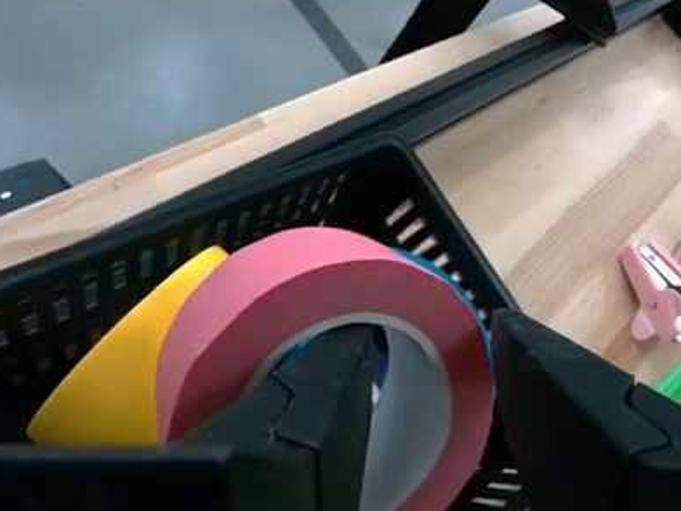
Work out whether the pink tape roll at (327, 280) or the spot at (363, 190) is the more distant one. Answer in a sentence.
I think the spot at (363, 190).
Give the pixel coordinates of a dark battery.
I don't see any dark battery in this image.
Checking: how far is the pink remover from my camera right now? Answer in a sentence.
Its depth is about 0.253 meters.
